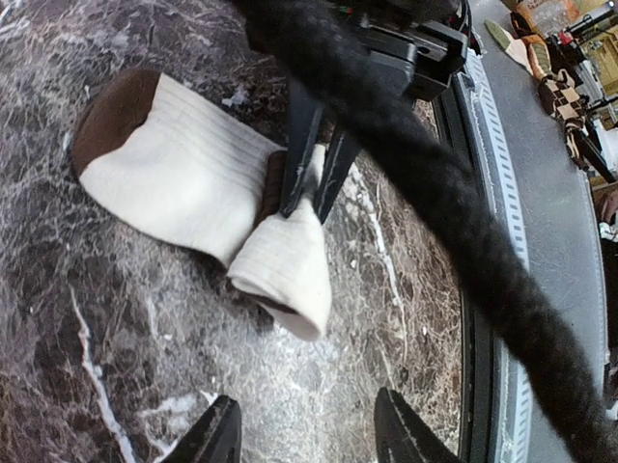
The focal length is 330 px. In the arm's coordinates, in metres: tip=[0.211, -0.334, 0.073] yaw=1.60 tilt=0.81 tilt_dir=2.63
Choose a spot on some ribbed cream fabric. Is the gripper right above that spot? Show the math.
Ribbed cream fabric: pixel (183, 180)
Spot straight below the gripper: (247, 377)
Error right in the picture ~ -0.034 m
Error up in the picture ~ 0.089 m
Picture right, in the arm's axes = (cos(yaw), sin(yaw)) = (cos(1.60), sin(1.60)) = (-0.029, 1.000)
Picture up, in the arm's axes = (-sin(yaw), cos(yaw)) = (-1.000, -0.029)
Move = error right * picture right + error up * picture up = -0.034 * (-0.029, 1.000) + 0.089 * (-1.000, -0.029) = (-0.088, -0.037) m
New position = tip + move = (0.211, -0.334) + (-0.088, -0.037) = (0.123, -0.371) m
Distance to move = sqrt((-0.088)**2 + (-0.037)**2) = 0.095 m
Lined up (within 0.02 m)? 0.095 >= 0.02, so no
